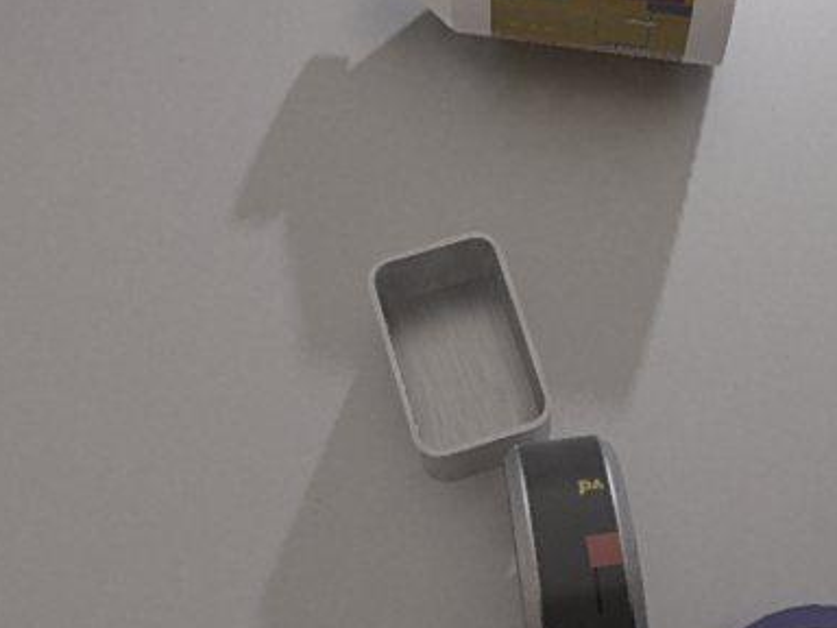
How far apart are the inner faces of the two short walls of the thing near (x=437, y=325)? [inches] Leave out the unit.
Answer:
3
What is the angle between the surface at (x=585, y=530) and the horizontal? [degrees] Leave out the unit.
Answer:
8
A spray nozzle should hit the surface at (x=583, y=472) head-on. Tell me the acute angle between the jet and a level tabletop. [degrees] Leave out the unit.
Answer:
54
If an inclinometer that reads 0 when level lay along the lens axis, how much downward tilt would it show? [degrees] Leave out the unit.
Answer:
70
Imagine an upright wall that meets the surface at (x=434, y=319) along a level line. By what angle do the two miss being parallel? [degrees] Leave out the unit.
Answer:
90
